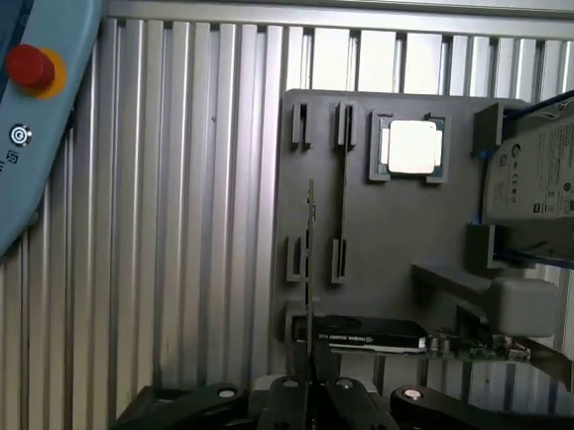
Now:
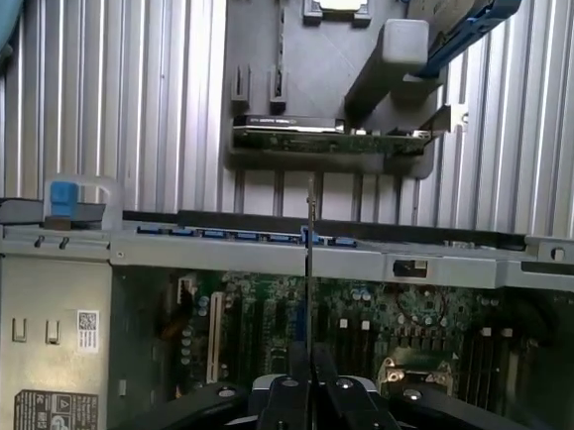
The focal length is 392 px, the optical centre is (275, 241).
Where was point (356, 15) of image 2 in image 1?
[428, 178]
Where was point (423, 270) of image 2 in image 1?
out of view
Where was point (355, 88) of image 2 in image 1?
[434, 283]
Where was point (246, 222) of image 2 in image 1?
hidden
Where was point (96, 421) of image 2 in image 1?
out of view
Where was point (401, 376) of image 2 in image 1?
out of view
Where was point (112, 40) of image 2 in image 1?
[149, 196]
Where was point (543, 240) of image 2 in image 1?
out of view
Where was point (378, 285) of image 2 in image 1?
out of view
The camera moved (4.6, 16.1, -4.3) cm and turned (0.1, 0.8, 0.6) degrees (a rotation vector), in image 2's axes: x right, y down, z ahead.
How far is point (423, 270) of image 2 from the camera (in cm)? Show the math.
In image 1: out of view, so can't triangulate
Depth ≈ 22.4 cm
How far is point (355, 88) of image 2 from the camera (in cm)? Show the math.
In image 1: (434, 283)
Lens distortion: small
Corrected for the turn = (434, 283) rotated by (-0.1, -0.8, -0.6) degrees = (428, 282)
Shift in y = 282 - 88 = 194 px
Pixels from centre = 282 - 241 = 41 px
Depth = (focal length × move down - pixels from centre × move ahead) / shift = (392 × 16.1 - 41 × (-4.3)) / 194 = (6311.2 - (-176.3)) / 194 = 6487.5 / 194 = 33.4 cm
